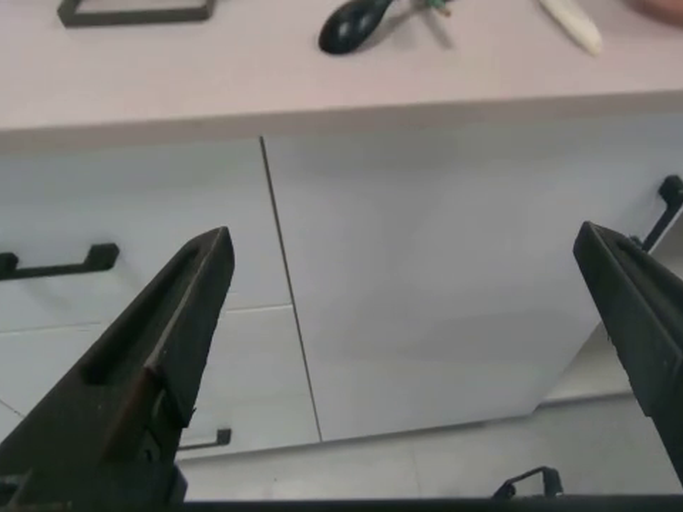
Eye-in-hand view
Query: I need to know: is the spoon located at x=352, y=23 over 70 centimeters from the camera? Answer yes or no.
Result: No
Query: I need to know: is pixel x=512, y=374 over 160 centimeters from the camera? Answer yes or no.
Result: No
Query: I need to know: is pixel x=91, y=403 over 4 centimeters from the camera? Answer yes or no.
Result: Yes
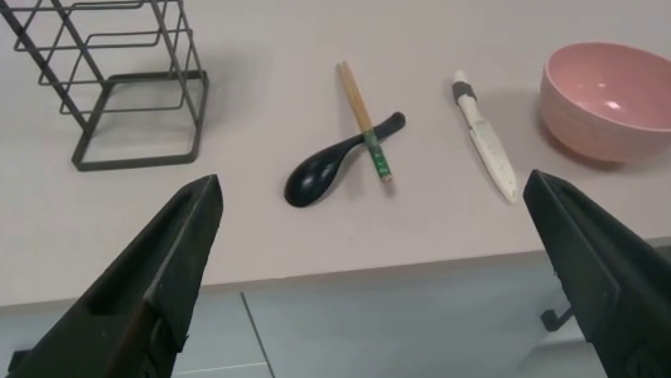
Query: I need to know: is the spoon located at x=313, y=178 over 50 centimeters from the camera? Answer yes or no.
Result: No
Query: I need to know: is pixel x=597, y=52 over 100 centimeters from the camera? Answer yes or no.
Result: No
Query: I need to know: is pixel x=131, y=289 over 3.6 centimeters from the camera? Answer yes or no.
Result: Yes
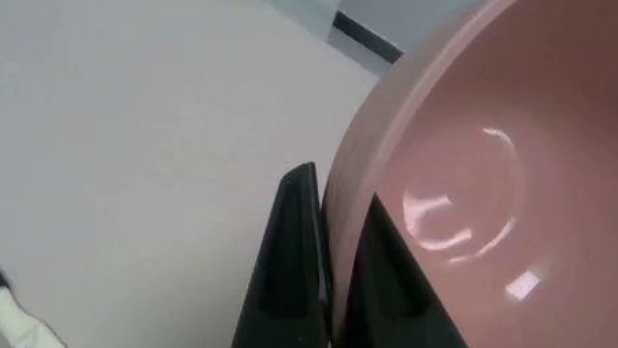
Query: I need to know: is pixel x=147, y=307 over 10 centimeters from the camera? Answer yes or no.
Result: Yes
Query: I need to know: is the bowl located at x=540, y=199 over 10 centimeters from the camera? Answer yes or no.
Result: Yes
Query: I need to know: is pixel x=456, y=152 over 7.3 centimeters from the camera? Answer yes or no.
Result: Yes
